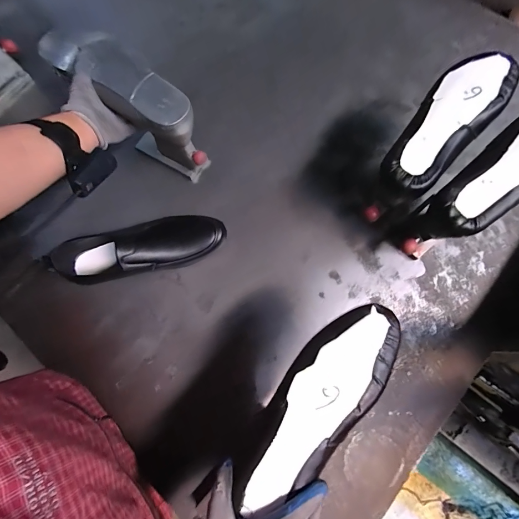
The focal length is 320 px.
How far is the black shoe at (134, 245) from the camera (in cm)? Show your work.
Opposite edges: (47, 265), (225, 227)
Physical size parallel to the image plane ≈ 32.4 cm
Size in the image = √((225 - 47)² + (265 - 227)²) = 182 px
Depth = focal length · physical size / size in the image = 320 · 32.4 / 182 = 57.0 cm
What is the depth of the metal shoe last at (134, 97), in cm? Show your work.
Opposite edges: (48, 31), (200, 176)
Physical size parallel to the image plane ≈ 37.3 cm
Size in the image = √((200 - 48)² + (176 - 31)²) = 210 px
Depth = focal length · physical size / size in the image = 320 · 37.3 / 210 = 56.8 cm
